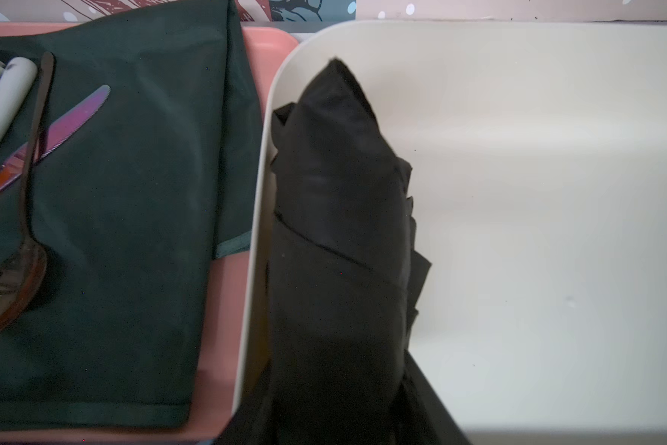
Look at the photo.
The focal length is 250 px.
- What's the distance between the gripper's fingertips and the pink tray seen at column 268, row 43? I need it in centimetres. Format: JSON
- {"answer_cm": 23.4}
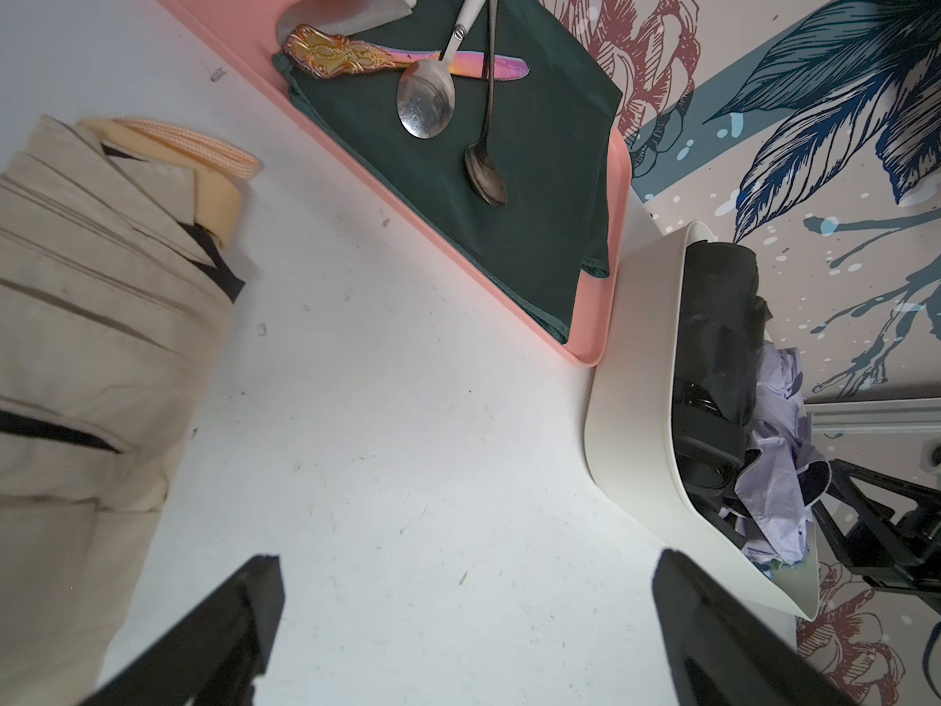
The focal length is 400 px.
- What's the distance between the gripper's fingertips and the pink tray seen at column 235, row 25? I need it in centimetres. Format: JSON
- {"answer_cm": 24.6}
